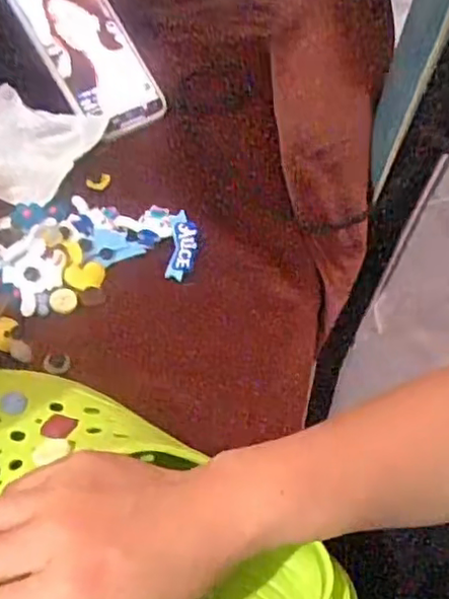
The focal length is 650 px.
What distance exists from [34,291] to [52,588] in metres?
0.280

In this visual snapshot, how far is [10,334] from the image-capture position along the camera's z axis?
0.476 metres

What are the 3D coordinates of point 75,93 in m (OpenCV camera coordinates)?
(-0.134, -0.181, 0.627)

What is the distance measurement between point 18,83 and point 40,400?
365 millimetres

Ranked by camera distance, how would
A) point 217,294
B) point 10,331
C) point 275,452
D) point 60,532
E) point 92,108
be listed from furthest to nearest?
point 92,108, point 217,294, point 10,331, point 275,452, point 60,532

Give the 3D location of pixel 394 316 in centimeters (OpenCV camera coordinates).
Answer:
(37.8, 4.1, 144.1)

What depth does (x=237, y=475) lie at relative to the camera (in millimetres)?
316

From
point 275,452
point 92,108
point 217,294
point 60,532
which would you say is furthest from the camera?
point 92,108

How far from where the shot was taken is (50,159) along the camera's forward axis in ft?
2.016

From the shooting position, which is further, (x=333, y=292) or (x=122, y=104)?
(x=122, y=104)

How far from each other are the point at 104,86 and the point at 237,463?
0.429 meters

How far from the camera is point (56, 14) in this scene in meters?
0.640

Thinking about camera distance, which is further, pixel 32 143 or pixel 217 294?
pixel 32 143

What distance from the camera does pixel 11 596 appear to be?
0.256 m

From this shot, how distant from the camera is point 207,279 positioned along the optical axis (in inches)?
20.71

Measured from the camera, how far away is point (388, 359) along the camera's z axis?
148.0 centimetres

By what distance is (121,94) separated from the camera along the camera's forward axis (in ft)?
2.084

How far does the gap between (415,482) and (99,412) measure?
0.626 ft

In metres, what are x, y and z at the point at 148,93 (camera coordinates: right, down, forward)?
(-0.070, -0.188, 0.645)

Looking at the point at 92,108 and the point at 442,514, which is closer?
the point at 442,514

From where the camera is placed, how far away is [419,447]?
1.173ft

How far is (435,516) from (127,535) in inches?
7.46

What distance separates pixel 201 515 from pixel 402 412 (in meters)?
0.138
